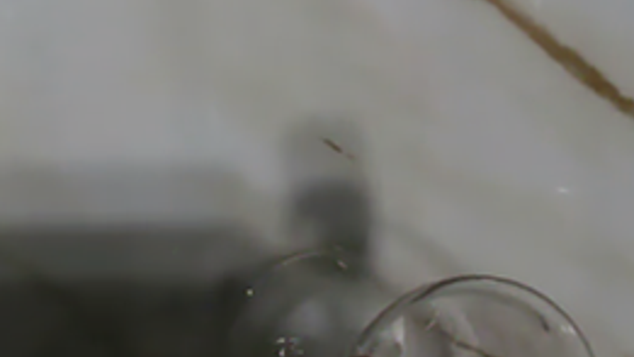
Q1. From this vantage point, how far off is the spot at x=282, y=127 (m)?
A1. Maybe 0.331 m.

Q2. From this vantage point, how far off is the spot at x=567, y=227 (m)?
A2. Maybe 0.371 m.

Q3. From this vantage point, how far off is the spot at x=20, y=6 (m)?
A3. Maybe 0.298 m.

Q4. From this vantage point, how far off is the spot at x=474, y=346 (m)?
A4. Maybe 0.361 m.

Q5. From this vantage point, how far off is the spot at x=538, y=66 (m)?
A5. Maybe 0.363 m.

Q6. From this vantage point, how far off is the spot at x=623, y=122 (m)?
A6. Maybe 0.376 m.

